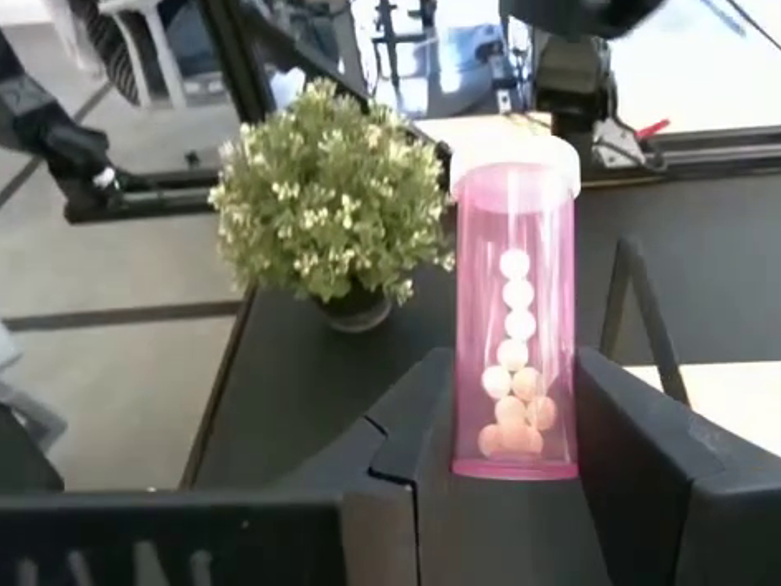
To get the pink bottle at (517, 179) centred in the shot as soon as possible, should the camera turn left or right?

Right

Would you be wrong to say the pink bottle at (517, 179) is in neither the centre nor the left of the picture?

No

